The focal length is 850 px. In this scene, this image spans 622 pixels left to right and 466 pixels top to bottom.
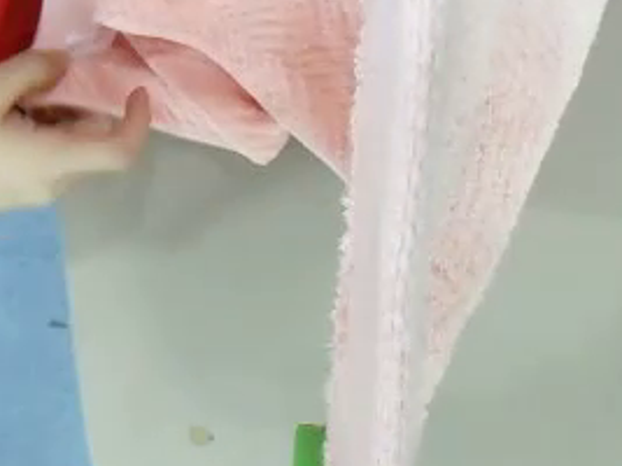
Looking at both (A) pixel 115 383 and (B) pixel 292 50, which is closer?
(B) pixel 292 50

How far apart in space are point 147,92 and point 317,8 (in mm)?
124

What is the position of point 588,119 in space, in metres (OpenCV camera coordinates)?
(0.154, -0.064, 0.453)

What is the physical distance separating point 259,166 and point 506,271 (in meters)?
0.165

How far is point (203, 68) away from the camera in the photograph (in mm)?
506

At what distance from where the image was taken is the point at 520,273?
1.607 feet

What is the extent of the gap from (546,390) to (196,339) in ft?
0.780

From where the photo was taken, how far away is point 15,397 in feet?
6.146

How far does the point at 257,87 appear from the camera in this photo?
0.489 meters

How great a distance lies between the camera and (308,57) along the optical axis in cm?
47.9

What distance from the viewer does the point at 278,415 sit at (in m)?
0.575

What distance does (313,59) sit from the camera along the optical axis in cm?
47.8

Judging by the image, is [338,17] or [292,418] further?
[292,418]

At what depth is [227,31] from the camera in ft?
1.591

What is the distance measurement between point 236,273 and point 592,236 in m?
0.229

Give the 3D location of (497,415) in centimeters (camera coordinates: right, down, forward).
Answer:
(11.8, 11.6, 52.1)

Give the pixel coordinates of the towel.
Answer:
(471,73)

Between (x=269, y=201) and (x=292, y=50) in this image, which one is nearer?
(x=292, y=50)
